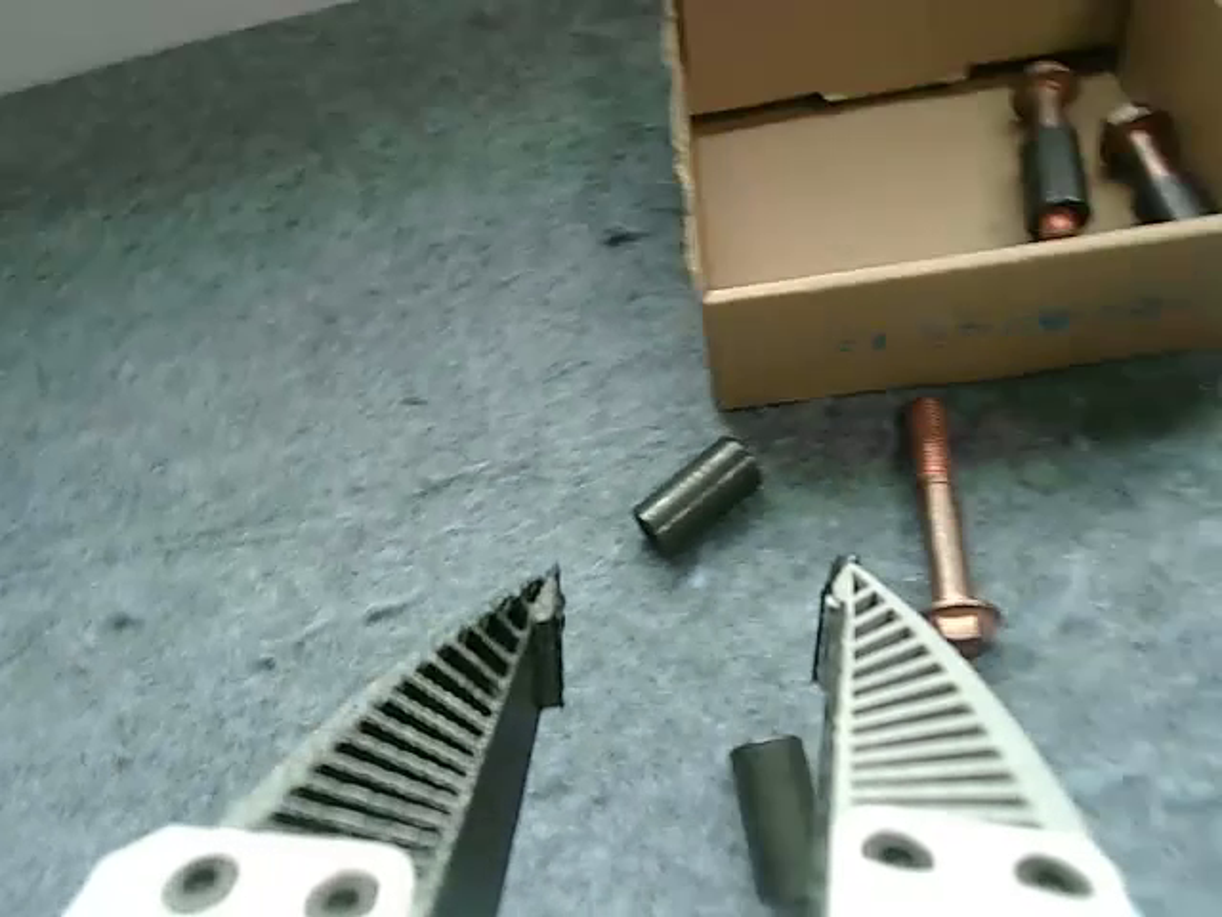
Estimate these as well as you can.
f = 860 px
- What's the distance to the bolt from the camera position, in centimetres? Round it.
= 22
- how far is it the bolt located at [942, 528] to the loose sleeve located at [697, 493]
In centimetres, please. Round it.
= 6
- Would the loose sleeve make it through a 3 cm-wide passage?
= Yes.
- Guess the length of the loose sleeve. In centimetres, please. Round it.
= 4
